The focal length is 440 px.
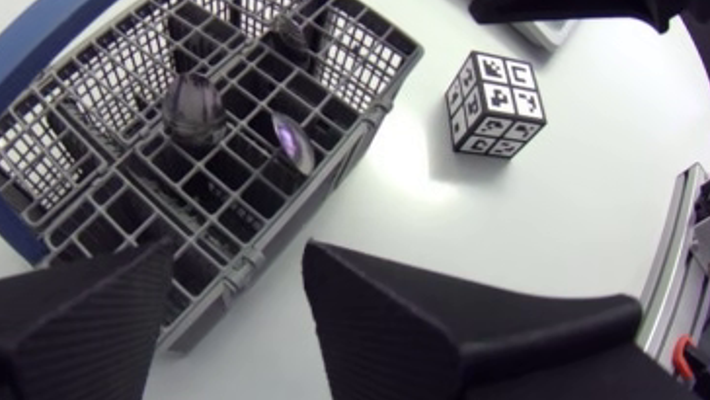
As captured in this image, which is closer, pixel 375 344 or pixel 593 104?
pixel 375 344

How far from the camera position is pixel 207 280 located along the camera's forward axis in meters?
0.177

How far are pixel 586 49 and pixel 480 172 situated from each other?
0.262m

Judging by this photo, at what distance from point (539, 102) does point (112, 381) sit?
346mm

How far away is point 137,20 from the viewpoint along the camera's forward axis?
209mm

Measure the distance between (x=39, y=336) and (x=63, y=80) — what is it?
0.665 feet

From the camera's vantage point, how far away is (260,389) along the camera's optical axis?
0.875 ft

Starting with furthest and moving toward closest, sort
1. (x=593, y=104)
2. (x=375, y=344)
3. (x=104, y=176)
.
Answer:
1. (x=593, y=104)
2. (x=104, y=176)
3. (x=375, y=344)

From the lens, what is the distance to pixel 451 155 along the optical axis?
36.5 cm

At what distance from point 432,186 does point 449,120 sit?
0.219 ft

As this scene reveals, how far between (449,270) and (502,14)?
212mm

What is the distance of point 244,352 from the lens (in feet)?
0.895

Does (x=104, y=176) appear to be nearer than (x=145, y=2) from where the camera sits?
Yes

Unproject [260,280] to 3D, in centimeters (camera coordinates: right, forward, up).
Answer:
(-6.2, 29.2, -5.5)

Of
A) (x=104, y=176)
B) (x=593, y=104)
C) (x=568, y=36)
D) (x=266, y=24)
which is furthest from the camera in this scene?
(x=568, y=36)

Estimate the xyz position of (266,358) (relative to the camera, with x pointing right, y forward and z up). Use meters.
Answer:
(-0.053, 0.275, -0.105)

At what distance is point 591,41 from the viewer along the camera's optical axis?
48.4 centimetres

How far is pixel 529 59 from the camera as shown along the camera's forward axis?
436 mm

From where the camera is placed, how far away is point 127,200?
0.174 meters

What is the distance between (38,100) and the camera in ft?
0.586

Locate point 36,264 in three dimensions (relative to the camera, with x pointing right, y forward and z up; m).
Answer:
(-0.132, 0.151, -0.033)

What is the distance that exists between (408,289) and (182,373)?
0.241 meters

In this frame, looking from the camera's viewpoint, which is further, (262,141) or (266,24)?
(266,24)
